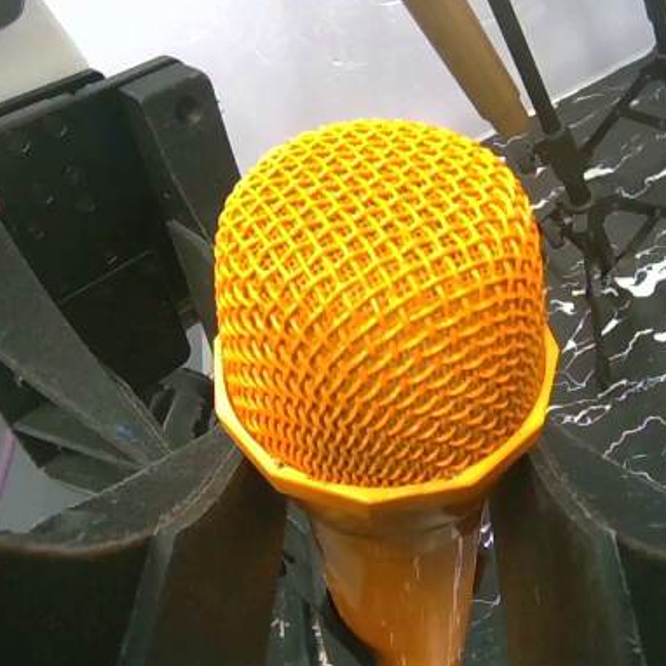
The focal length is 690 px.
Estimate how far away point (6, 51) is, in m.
0.170
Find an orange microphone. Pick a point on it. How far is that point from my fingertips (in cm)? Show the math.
Where the fingertips would meet: at (389, 396), depth: about 14.9 cm
Orange microphone: at (386, 351), depth: about 8.0 cm
Forward = object depth - fingertip depth = 8.0 - 14.9 = -6.9 cm
Right of the fingertips: about 0.0 cm
Down from the fingertips: about -1.4 cm
Distance = sqrt(forward^2 + right^2 + down^2) = sqrt((-6.9)^2 + 0.0^2 + (-1.4)^2) = 7.0 cm
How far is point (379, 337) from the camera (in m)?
0.080
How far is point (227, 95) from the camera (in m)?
0.656
